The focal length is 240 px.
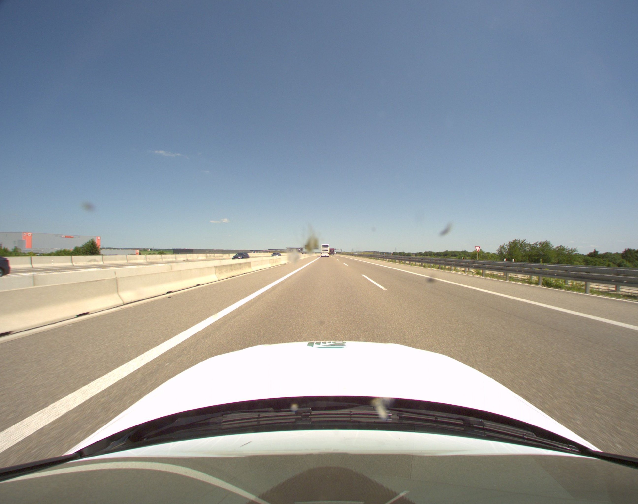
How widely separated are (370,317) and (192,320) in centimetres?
405

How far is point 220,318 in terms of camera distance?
5614 mm

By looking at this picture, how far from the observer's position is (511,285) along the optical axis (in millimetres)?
10421

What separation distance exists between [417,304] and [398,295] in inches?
56.2

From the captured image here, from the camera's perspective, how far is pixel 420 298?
760 centimetres

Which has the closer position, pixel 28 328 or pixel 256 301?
pixel 28 328

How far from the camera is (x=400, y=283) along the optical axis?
11233mm

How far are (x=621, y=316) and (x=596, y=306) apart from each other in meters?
1.13

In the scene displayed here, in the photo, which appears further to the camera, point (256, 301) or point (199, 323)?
point (256, 301)

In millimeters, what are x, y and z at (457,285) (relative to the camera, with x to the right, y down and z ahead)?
(5862, 1518, 10435)

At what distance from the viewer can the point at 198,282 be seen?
11.1m

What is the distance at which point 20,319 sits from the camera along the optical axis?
473cm

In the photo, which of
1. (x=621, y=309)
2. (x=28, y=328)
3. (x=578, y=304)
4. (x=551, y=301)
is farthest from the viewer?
(x=551, y=301)

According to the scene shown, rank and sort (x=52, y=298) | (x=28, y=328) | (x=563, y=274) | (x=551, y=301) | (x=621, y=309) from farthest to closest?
(x=563, y=274)
(x=551, y=301)
(x=621, y=309)
(x=52, y=298)
(x=28, y=328)

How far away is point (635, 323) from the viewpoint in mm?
4956

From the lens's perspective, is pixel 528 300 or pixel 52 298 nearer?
pixel 52 298

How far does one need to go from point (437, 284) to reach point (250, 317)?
28.8 ft

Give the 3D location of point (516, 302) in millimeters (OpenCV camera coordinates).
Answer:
(5613, 1502, 6947)

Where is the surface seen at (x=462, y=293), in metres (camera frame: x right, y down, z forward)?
(4.99, 1.51, 8.58)

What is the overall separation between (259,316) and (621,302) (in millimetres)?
10178

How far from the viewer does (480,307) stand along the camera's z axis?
636 centimetres

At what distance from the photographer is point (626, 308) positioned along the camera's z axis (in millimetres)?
6182

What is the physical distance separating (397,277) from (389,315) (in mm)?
8698
